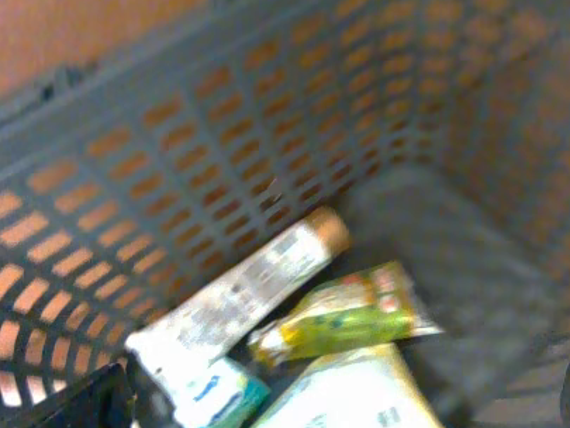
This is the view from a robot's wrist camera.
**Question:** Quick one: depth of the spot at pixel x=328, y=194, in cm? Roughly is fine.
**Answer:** 44 cm

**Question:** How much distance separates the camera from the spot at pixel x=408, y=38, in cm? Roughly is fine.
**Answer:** 34 cm

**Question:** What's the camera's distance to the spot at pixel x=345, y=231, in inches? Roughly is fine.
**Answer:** 18 in

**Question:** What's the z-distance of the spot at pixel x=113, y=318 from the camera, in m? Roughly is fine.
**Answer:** 0.40 m

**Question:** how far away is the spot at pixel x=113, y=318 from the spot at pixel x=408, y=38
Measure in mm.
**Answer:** 329 mm

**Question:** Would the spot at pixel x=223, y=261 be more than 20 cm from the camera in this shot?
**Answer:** yes

